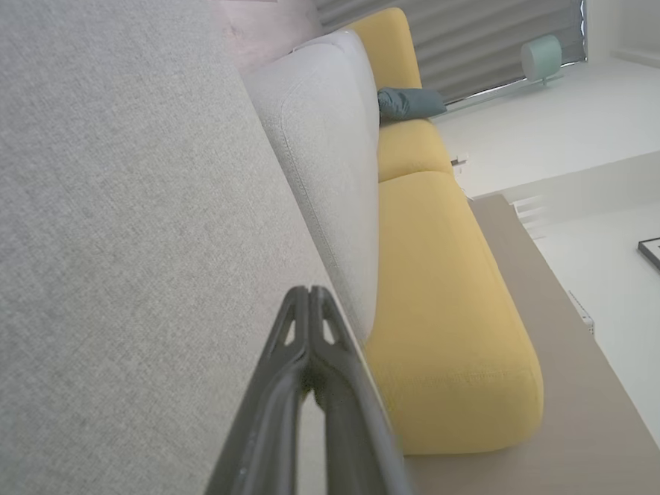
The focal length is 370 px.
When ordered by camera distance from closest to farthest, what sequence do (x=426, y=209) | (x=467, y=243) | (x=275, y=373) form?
(x=275, y=373)
(x=467, y=243)
(x=426, y=209)

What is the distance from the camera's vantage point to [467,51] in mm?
3340

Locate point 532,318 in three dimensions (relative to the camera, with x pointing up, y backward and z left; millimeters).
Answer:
(-229, -1187, -648)

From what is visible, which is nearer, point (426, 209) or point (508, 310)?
point (508, 310)

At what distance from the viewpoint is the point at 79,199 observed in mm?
150

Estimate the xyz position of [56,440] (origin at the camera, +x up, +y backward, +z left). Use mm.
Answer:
(-70, -119, 98)

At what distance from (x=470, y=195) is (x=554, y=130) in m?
0.835

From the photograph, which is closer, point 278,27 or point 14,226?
point 14,226

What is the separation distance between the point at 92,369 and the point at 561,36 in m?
4.147

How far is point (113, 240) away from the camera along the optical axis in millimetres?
161

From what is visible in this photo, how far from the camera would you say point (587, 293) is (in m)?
1.545

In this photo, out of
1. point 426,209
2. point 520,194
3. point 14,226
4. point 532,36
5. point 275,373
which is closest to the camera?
point 275,373

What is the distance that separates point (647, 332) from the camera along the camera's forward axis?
1318mm

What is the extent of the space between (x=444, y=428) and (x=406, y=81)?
2.306 metres

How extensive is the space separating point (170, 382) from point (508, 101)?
3506mm

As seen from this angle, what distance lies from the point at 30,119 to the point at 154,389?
0.415 feet

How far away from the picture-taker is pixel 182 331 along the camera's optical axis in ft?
0.612

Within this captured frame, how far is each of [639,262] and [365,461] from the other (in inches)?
79.73

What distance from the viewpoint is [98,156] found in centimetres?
16.4

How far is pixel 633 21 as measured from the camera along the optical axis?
9.751ft

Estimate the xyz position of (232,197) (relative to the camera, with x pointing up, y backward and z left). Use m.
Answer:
(0.037, -0.269, 0.073)

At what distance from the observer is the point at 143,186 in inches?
7.36

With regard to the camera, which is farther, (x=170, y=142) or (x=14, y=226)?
(x=170, y=142)
